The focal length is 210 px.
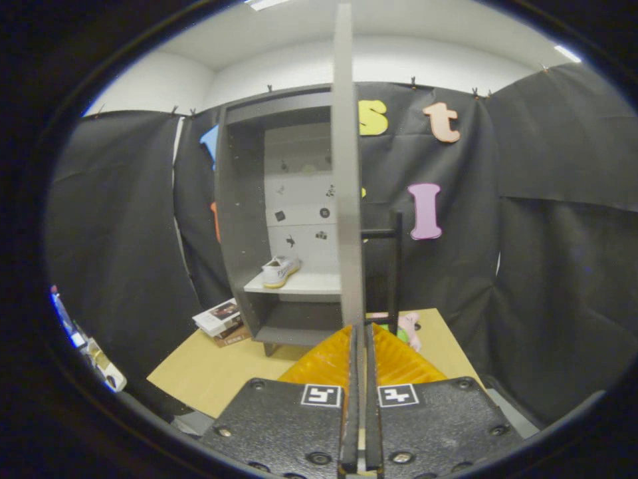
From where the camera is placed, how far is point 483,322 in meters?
0.842

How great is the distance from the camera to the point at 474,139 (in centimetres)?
69.4

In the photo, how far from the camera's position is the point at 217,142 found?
48.3 centimetres

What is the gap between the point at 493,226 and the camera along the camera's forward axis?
75.9 centimetres

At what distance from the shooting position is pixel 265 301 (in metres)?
0.755

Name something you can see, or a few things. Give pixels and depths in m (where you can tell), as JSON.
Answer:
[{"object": "dark grey shoe cabinet", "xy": [238, 220], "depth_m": 0.611}, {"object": "white shoe", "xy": [280, 271], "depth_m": 0.623}, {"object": "table", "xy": [218, 372], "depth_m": 0.552}, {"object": "cabinet door", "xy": [345, 165]}]

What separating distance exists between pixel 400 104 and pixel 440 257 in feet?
2.934

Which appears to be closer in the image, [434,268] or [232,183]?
[232,183]

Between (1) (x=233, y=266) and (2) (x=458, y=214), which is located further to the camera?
(2) (x=458, y=214)

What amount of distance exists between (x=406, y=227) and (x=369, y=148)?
44.8cm

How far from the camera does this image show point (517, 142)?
19.05 inches

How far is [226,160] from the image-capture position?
525 millimetres

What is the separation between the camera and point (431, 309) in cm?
89.7

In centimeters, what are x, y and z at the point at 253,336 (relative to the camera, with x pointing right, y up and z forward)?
(-24.2, -37.8, 64.4)

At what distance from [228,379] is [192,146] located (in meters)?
1.352

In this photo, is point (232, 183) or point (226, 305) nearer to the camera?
point (232, 183)

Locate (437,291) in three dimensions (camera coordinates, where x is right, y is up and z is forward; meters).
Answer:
(0.592, -0.309, 0.936)

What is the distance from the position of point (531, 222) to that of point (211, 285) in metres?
1.639
